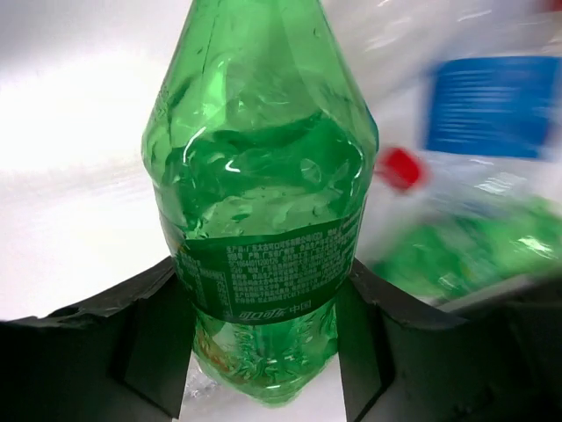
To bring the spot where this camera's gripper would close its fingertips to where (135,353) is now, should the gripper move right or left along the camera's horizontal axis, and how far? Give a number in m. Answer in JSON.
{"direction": "left", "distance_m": 0.028}

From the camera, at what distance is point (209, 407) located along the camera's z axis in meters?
0.294

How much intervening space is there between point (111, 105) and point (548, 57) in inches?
10.75

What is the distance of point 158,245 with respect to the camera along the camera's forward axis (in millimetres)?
248

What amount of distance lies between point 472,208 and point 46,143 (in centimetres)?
31.6

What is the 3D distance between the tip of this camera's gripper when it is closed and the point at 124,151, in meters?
0.136

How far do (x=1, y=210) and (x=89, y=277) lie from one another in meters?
0.069

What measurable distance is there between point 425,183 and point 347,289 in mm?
200

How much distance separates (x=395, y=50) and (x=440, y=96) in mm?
45

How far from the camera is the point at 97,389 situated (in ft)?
0.216

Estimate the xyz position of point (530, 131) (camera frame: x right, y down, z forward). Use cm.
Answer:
(15.9, -5.3, 21.7)

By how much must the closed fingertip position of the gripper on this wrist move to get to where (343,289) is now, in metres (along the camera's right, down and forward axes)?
(0.026, 0.008, -0.038)

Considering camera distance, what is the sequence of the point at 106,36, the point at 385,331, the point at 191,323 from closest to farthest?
the point at 385,331 → the point at 191,323 → the point at 106,36

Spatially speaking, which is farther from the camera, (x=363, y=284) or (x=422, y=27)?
(x=422, y=27)

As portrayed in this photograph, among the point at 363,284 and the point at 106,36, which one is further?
the point at 106,36

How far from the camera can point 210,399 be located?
0.959 ft

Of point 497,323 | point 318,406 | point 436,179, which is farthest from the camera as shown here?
point 318,406

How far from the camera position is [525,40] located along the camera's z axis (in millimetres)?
258

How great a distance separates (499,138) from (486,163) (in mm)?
66

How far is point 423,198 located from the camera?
0.919 feet

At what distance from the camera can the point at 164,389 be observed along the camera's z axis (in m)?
0.099

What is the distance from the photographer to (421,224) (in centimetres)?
28.6

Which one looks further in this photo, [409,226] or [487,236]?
[409,226]

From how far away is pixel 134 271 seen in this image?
0.820ft

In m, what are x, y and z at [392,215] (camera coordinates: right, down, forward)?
(0.090, 0.001, 0.279)

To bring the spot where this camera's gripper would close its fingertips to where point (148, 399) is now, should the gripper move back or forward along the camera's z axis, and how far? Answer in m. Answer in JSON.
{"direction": "back", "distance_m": 0.062}

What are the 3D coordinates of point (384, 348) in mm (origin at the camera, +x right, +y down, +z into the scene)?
(21, 28, 71)
